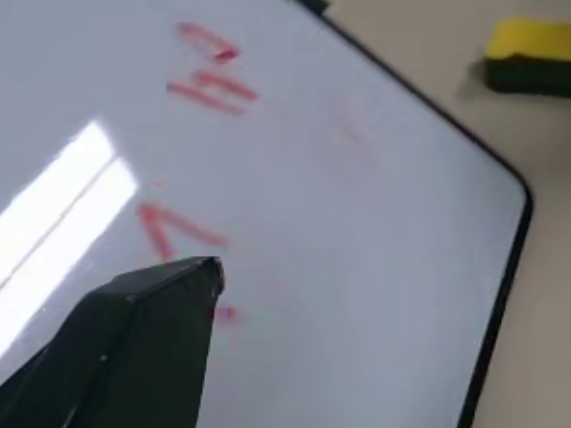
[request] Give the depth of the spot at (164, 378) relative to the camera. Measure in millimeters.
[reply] Approximately 85 millimeters.
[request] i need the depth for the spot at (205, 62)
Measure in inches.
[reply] 9.3 inches, roughly.
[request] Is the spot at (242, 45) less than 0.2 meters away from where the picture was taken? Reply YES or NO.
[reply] NO.
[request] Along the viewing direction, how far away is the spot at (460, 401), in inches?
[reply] 9.3 inches from the camera.
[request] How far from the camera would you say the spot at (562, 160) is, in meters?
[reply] I'd estimate 0.297 meters.
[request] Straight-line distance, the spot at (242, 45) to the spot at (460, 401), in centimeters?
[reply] That's roughly 13.3 centimeters.
